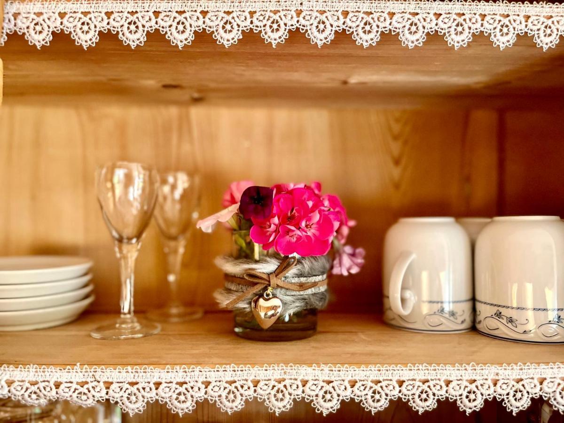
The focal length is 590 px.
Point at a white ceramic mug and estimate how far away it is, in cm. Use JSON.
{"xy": [428, 276], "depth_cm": 51.0}
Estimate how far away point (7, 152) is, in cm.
61.6
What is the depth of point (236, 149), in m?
0.622
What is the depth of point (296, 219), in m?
0.468
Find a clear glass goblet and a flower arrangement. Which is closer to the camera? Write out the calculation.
Clear glass goblet: pixel (127, 234), depth ≈ 52.7 cm
Flower arrangement: pixel (291, 221), depth ≈ 46.9 cm
Depths: 46.9 < 52.7
Closer to the camera: flower arrangement
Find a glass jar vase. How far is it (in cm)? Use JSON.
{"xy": [285, 322], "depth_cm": 48.8}
